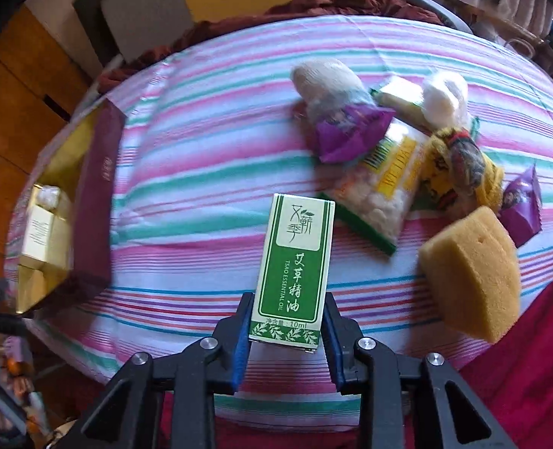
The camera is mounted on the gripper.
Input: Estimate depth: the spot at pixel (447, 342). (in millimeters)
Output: 116
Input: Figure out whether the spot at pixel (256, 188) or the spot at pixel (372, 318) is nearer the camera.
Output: spot at pixel (372, 318)
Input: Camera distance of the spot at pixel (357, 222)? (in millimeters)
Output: 150
